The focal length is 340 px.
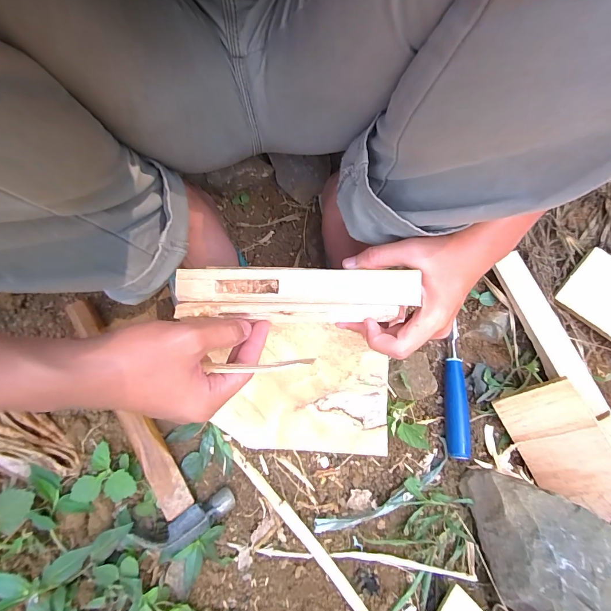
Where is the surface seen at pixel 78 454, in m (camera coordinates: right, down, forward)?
(-0.237, 0.155, 0.364)

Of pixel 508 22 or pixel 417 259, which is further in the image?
pixel 417 259

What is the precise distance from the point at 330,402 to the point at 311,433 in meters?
0.04

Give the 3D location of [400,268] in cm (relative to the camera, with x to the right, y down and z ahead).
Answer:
(8.4, -3.3, 29.4)

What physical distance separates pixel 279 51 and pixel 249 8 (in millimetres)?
47

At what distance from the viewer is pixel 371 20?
181mm

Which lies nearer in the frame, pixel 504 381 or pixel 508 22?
pixel 508 22

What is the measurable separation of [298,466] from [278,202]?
36.1 centimetres

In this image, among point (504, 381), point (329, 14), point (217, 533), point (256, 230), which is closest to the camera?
point (329, 14)

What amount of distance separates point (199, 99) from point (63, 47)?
120 mm

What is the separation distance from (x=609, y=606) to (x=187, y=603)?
14.31 inches

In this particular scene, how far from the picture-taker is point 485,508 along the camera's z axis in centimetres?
33.6

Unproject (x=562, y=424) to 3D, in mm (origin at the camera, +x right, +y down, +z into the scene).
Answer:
(268, 124, 352)

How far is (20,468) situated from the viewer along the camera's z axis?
0.35m

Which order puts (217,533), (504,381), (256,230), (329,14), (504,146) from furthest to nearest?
(256,230) → (504,381) → (217,533) → (329,14) → (504,146)

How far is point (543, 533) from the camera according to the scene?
0.30m

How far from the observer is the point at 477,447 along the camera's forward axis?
1.272ft

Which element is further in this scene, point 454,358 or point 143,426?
point 454,358

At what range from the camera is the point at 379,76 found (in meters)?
0.22

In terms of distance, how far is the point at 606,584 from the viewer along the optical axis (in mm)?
286

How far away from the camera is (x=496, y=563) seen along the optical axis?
1.062ft

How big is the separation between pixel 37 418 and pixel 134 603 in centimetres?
19.8

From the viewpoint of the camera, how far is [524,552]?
0.30 metres
